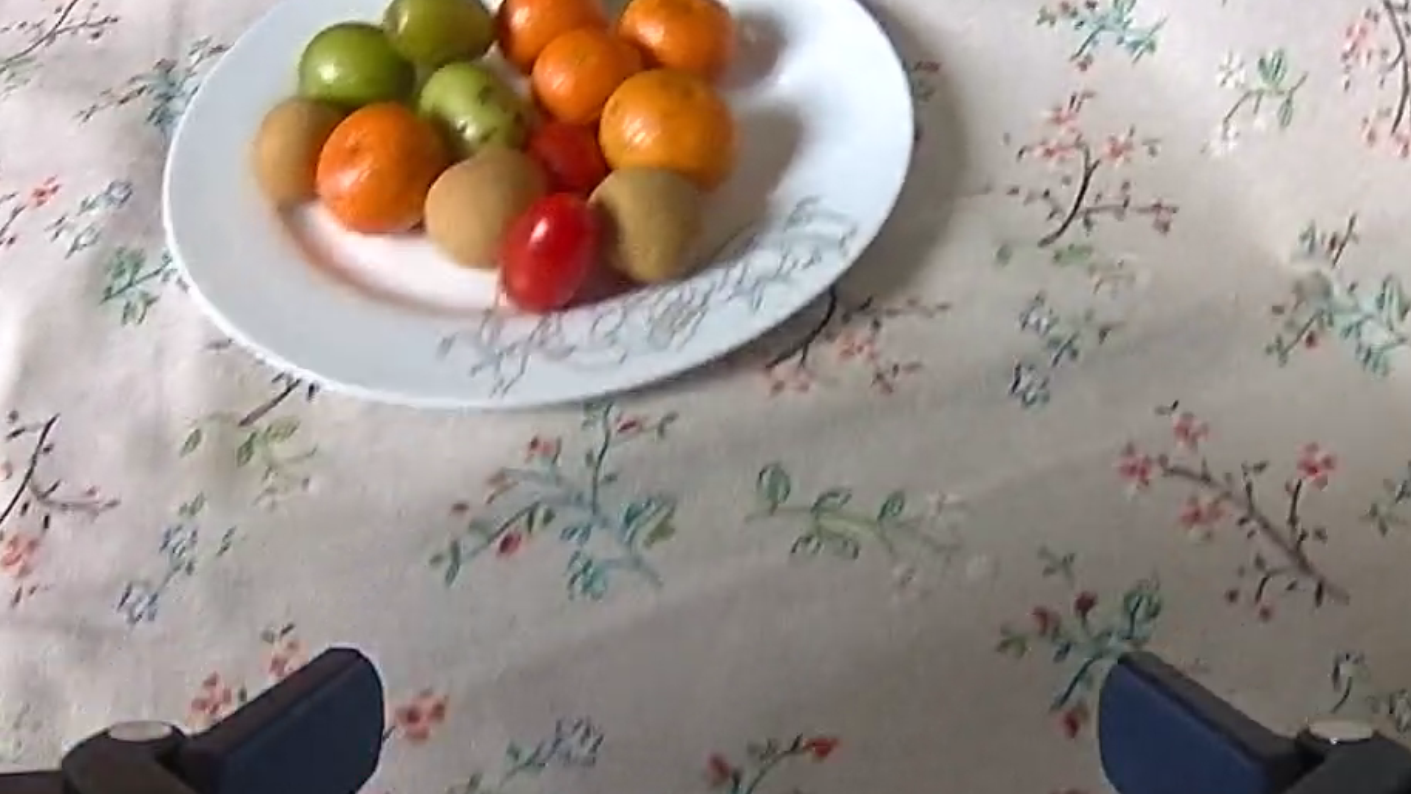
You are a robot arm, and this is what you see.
nearer the camera? the red cherry tomato at [551, 251] or the green fruit at [346, 68]
Reply in plain English.
Of the red cherry tomato at [551, 251] and the green fruit at [346, 68], the camera is closer to the red cherry tomato.
Would you mind estimating how wide the red cherry tomato at [551, 251] is in centimeters? Reply in plain English.
The width of the red cherry tomato at [551, 251] is 2.2 centimeters.
